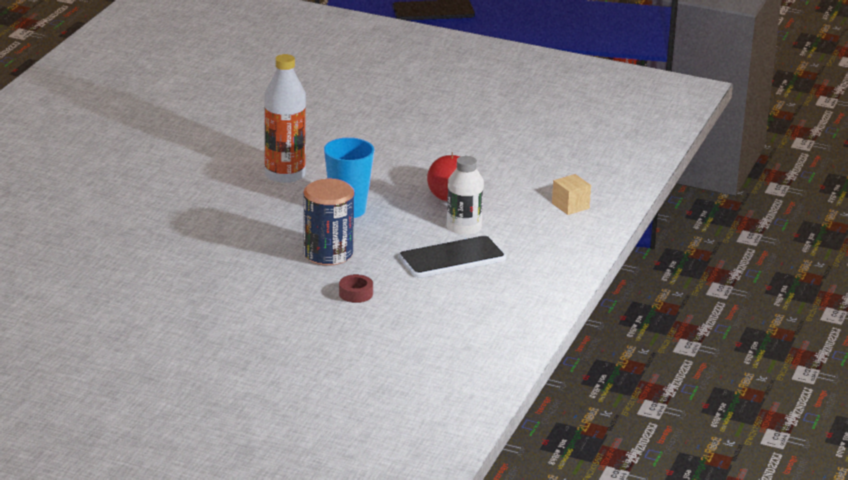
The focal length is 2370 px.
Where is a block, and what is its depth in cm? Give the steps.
Location: (571, 194)
Endpoints: (552, 194), (590, 194)
Span in the image = 590 - 552 = 38 px
True span ≈ 5.8 cm
Depth = focal length · true span / span in the image = 2370 · 5.8 / 38 = 361.7 cm
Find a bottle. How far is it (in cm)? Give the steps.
Location: (465, 197)
Endpoints: (463, 234), (467, 156)
Span in the image = √((467 - 463)² + (234 - 156)²) = 78 px
True span ≈ 12.1 cm
Depth = focal length · true span / span in the image = 2370 · 12.1 / 78 = 367.7 cm
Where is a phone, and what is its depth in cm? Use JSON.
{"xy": [451, 256], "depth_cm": 350.2}
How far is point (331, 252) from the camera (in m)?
3.469
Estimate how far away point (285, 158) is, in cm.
368.2
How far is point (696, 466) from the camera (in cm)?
419.1
